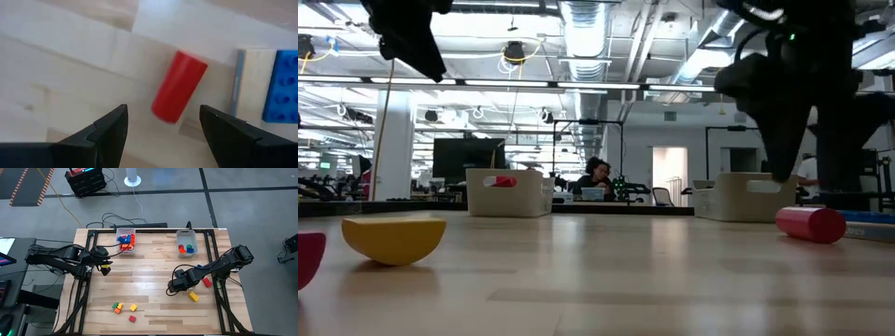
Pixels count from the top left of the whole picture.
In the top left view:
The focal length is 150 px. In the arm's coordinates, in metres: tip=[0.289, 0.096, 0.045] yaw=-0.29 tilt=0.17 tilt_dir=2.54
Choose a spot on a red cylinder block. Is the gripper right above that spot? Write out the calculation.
Red cylinder block: pixel (179, 87)
Going straight down, the gripper lands at: (168, 96)
Error right in the picture: about 0.009 m
Error up in the picture: about 0.008 m
Picture right, in the arm's axes = (cos(yaw), sin(yaw)) = (cos(-0.29), sin(-0.29)) = (0.958, -0.286)
Picture up, in the arm's axes = (-sin(yaw), cos(yaw)) = (0.286, 0.958)
Move = error right * picture right + error up * picture up = 0.009 * (0.958, -0.286) + 0.008 * (0.286, 0.958) = (0.011, 0.005) m
Goal = tip + move = (0.289, 0.096) + (0.011, 0.005) = (0.300, 0.101) m
Length of the move = sqrt(0.011^2 + 0.005^2) = 0.012 m
Lined up (within 0.02 m)? 0.012 < 0.02, so yes
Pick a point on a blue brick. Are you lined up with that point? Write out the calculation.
Blue brick: pixel (281, 86)
Going straight down, the gripper lands at: (168, 96)
Error right in the picture: about 0.096 m
Error up in the picture: about 0.012 m
Picture right, in the arm's axes = (cos(yaw), sin(yaw)) = (cos(-0.29), sin(-0.29)) = (0.958, -0.286)
Picture up, in the arm's axes = (-sin(yaw), cos(yaw)) = (0.286, 0.958)
Move = error right * picture right + error up * picture up = 0.096 * (0.958, -0.286) + 0.012 * (0.286, 0.958) = (0.095, -0.016) m
Goal = tip + move = (0.289, 0.096) + (0.095, -0.016) = (0.384, 0.080) m
Length of the move = sqrt(0.095^2 + (-0.016)^2) = 0.096 m
Lined up (within 0.02 m)? 0.096 >= 0.02, so no
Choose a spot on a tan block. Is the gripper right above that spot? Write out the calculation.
Tan block: pixel (252, 84)
Going straight down, the gripper lands at: (168, 96)
Error right in the picture: about 0.073 m
Error up in the picture: about 0.011 m
Picture right, in the arm's axes = (cos(yaw), sin(yaw)) = (cos(-0.29), sin(-0.29)) = (0.958, -0.286)
Picture up, in the arm's axes = (-sin(yaw), cos(yaw)) = (0.286, 0.958)
Move = error right * picture right + error up * picture up = 0.073 * (0.958, -0.286) + 0.011 * (0.286, 0.958) = (0.073, -0.010) m
Goal = tip + move = (0.289, 0.096) + (0.073, -0.010) = (0.362, 0.086) m
Length of the move = sqrt(0.073^2 + (-0.010)^2) = 0.074 m
Lined up (within 0.02 m)? 0.074 >= 0.02, so no
